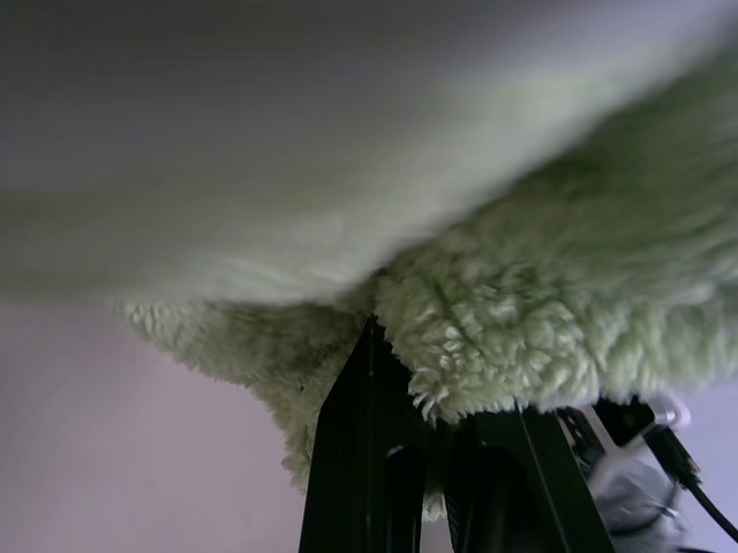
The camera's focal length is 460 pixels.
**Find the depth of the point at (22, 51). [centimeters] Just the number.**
6.5

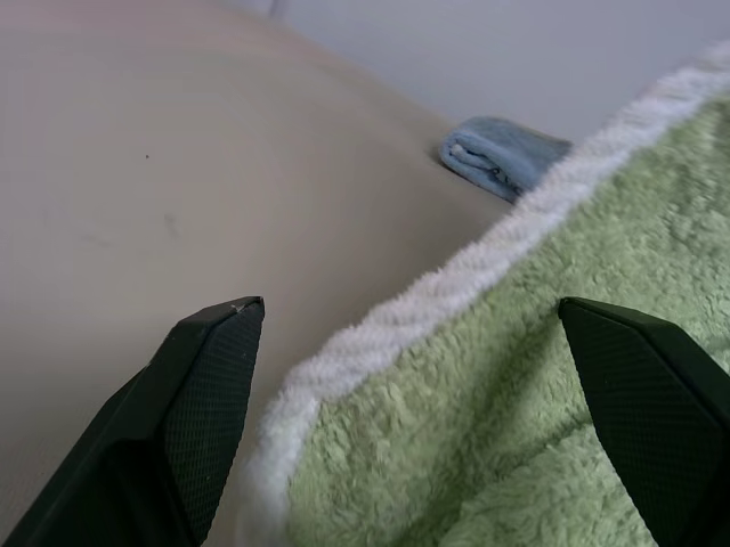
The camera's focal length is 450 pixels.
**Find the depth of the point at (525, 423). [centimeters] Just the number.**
9.7

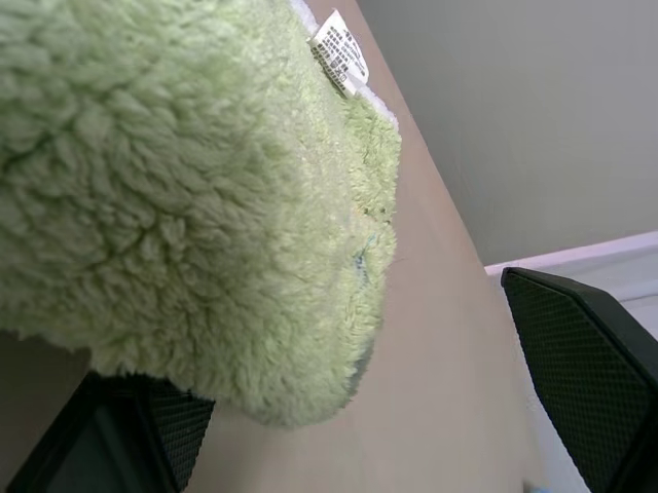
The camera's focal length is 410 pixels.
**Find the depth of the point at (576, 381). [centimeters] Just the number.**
7.3

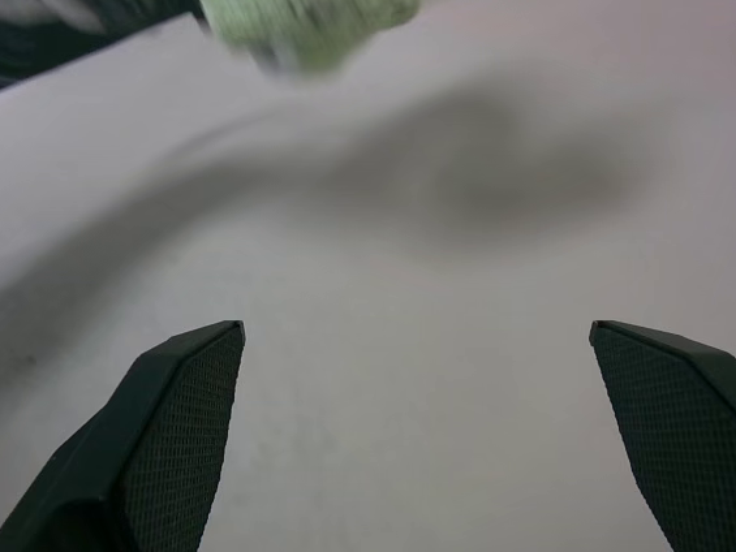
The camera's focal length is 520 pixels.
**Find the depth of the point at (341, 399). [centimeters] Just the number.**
20.8

